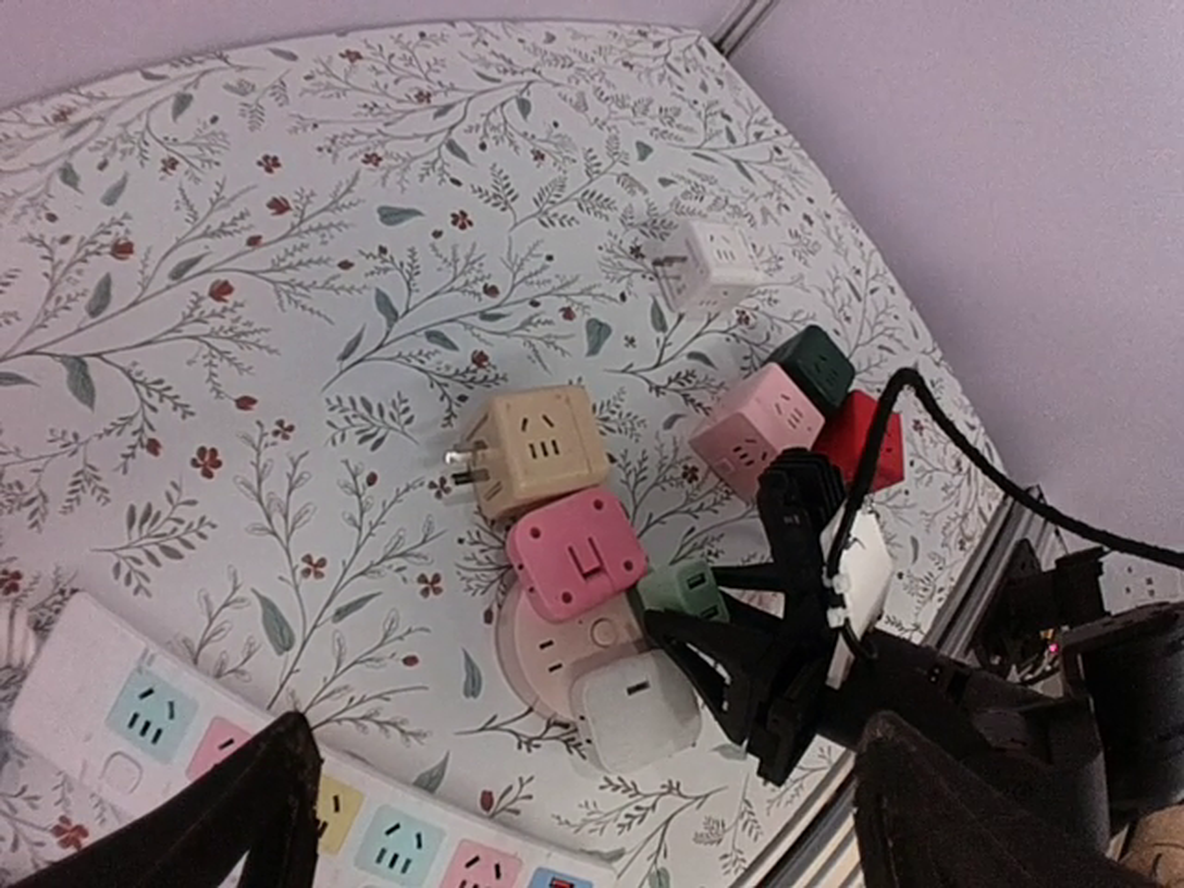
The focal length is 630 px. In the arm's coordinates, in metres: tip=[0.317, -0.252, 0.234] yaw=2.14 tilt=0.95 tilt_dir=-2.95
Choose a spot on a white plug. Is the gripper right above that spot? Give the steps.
White plug: pixel (639, 713)
Going straight down, the gripper lands at: (373, 711)
Offset right in the image ≈ 0.125 m
Offset up in the image ≈ 0.004 m
Image right, in the arm's axes = (cos(yaw), sin(yaw)) = (cos(2.14), sin(2.14)) = (-0.539, 0.842)
Image up, in the arm's axes = (-sin(yaw), cos(yaw)) = (-0.842, -0.539)
Move = offset right × image right + offset up × image up = 0.125 × (-0.539, 0.842) + 0.004 × (-0.842, -0.539) = (-0.071, 0.103) m
Goal = tip + move = (0.317, -0.252) + (-0.071, 0.103) = (0.246, -0.149) m
Distance to move = √((-0.071)² + 0.103²) = 0.125 m
Lined up (within 0.02 m)? 0.125 ≥ 0.02, so no
